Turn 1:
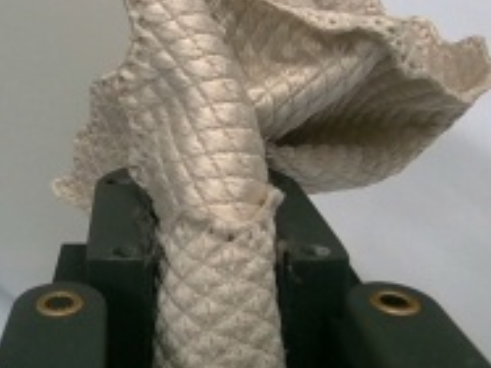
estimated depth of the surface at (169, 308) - 7.8 centimetres
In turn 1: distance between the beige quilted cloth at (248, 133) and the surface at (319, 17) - 2.5 centimetres
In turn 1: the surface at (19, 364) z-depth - 5.7 centimetres
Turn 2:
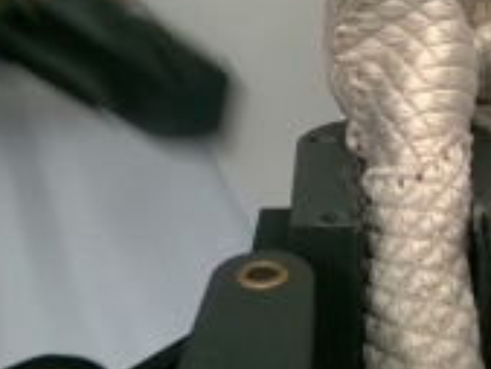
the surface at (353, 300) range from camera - 7.8 centimetres
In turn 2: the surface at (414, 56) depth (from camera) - 8.6 centimetres
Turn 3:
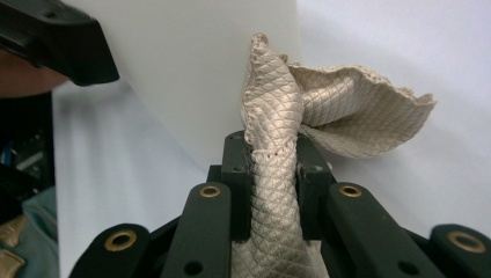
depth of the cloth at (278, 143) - 8.6 centimetres
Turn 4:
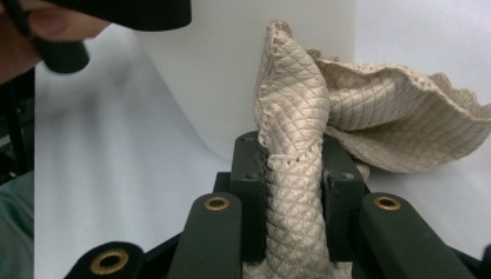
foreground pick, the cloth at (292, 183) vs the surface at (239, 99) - the cloth at (292, 183)
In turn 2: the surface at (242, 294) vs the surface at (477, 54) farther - the surface at (477, 54)
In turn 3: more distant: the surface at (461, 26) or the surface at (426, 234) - the surface at (461, 26)
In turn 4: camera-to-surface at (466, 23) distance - 15.3 centimetres
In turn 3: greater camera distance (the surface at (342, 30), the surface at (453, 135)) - the surface at (342, 30)
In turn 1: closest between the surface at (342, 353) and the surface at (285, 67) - the surface at (342, 353)
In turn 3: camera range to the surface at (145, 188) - 16.4 centimetres
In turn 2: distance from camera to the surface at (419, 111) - 8.4 centimetres
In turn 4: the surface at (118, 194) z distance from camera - 15.6 centimetres
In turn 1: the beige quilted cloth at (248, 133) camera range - 8.7 centimetres
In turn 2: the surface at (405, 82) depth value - 8.6 centimetres
